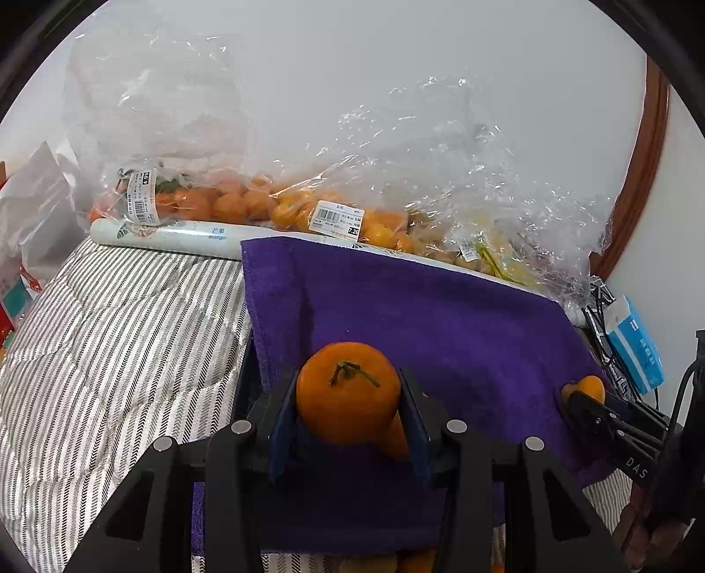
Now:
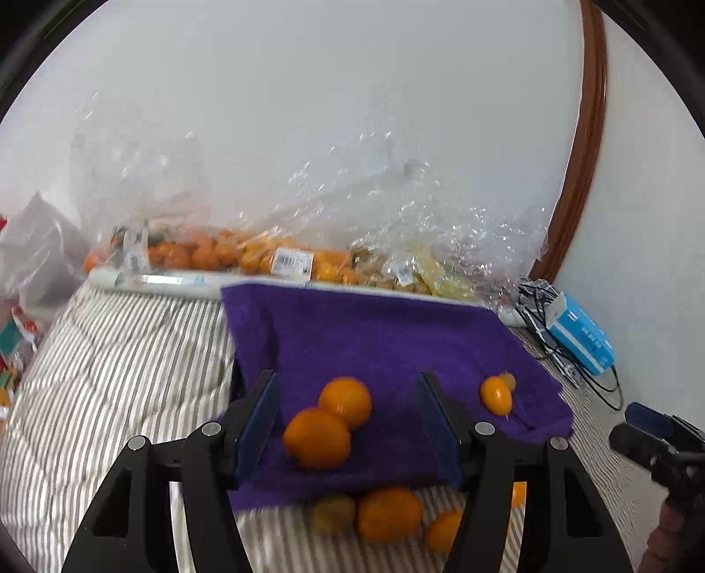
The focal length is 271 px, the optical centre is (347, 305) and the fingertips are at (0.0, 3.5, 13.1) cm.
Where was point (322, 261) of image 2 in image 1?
[373, 221]
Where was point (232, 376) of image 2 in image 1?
[246, 359]
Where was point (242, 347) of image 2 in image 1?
[261, 320]
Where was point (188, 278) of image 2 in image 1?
[204, 229]
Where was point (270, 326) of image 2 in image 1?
[303, 295]
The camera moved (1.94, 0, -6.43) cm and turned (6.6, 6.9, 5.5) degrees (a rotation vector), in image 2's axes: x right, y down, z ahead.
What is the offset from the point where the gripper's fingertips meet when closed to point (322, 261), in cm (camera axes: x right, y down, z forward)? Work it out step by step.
In image 1: (373, 221)
Lens distortion: too large to triangulate
Depth ≈ 36.2 cm
Right of the camera = (x - centre x) × depth / focal length = (322 - 347) × 36.2 / 271 = -3.3 cm
Down from the camera = (y - centre y) × depth / focal length = (261 - 305) × 36.2 / 271 = -5.9 cm
From the fingertips = (right, down, depth) - fingertips = (-3.3, -5.9, 36.2) - (0.0, 3.5, 13.1) = (-3.3, -9.4, 23.1) cm
If I closed now, would that point be between the fingertips? no
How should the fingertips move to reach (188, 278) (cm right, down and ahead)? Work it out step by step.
In image 1: (204, 229)
Lens distortion: too large to triangulate
Depth ≈ 27.2 cm
Right of the camera ≈ -18.2 cm
Down from the camera ≈ -3.2 cm
From the fingertips = (right, down, depth) - fingertips = (-18.2, -3.2, 27.2) - (0.0, 3.5, 13.1) = (-18.2, -6.7, 14.1) cm
If I closed now, would that point be between the fingertips? no
